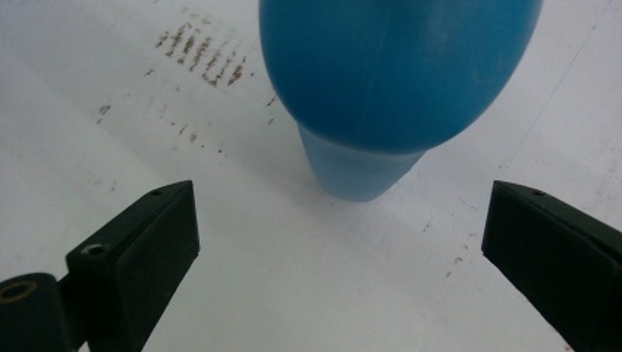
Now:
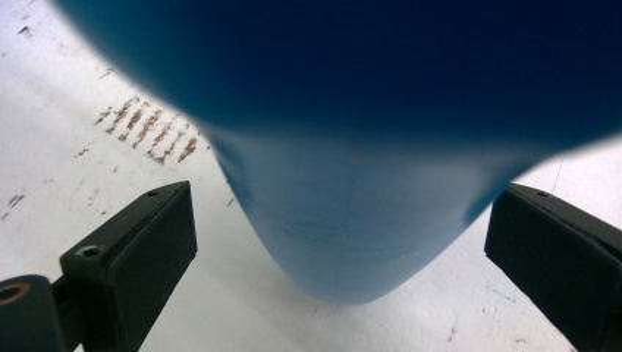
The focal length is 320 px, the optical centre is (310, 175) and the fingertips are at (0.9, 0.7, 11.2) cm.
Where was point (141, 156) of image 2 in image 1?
[197, 78]
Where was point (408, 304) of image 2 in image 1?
[398, 205]
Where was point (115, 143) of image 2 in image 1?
[174, 65]
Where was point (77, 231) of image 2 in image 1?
[154, 136]
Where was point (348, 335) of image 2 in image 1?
[353, 222]
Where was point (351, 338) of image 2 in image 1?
[355, 224]
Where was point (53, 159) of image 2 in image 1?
[127, 76]
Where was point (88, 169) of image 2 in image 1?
[156, 87]
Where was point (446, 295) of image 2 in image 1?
[427, 202]
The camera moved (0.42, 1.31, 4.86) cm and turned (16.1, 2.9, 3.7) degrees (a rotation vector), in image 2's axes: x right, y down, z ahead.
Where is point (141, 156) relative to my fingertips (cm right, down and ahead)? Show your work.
Same point in image 1: (197, 78)
Lens distortion: small
Corrected for the turn = (197, 78) rotated by (-16.1, -2.9, -3.7) degrees = (180, 178)
Disparity in x = 180 − 141 = 39 px
Pixels from centre = 180 − 310 = -130 px
Depth = (focal length × move right − pixels from centre × move ahead) ÷ disparity = (320 × 0.42 − (-130) × 4.86) ÷ 39 = (134.4 − (-631.8)) ÷ 39 = 766.2 ÷ 39 = 19.6 cm
Right of the camera = (x − centre x) × depth ÷ focal length = (141 − 310) × 19.6 ÷ 320 = -10.4 cm
Down from the camera = (y − centre y) × depth ÷ focal length = (156 − 175) × 19.6 ÷ 320 = -1.2 cm
From the fingertips = (right, down, depth) − fingertips = (-10.4, -1.2, 19.6) − (0.9, 0.7, 11.2) = (-11.3, -1.9, 8.4) cm
If I closed now, would that point be between the fingertips? no
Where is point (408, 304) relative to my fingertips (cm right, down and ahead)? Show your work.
Same point in image 1: (398, 205)
Lens distortion: small
Corrected for the turn = (398, 205) rotated by (-16.1, -2.9, -3.7) degrees = (391, 294)
Disparity in x = 391 − 408 = -17 px
Pixels from centre = 391 − 310 = 81 px
Depth = (focal length × move right − pixels from centre × move ahead) ÷ disparity = (320 × 0.42 − 81 × 4.86) ÷ (-17) = (134.4 − 393.66) ÷ (-17) = -259.26 ÷ (-17) = 15.3 cm
Right of the camera = (x − centre x) × depth ÷ focal length = (408 − 310) × 15.3 ÷ 320 = 4.7 cm
Down from the camera = (y − centre y) × depth ÷ focal length = (304 − 175) × 15.3 ÷ 320 = 6.2 cm
From the fingertips = (right, down, depth) − fingertips = (4.7, 6.2, 15.3) − (0.9, 0.7, 11.2) = (3.8, 5.5, 4.1) cm
If I closed now, would that point be between the fingertips? no
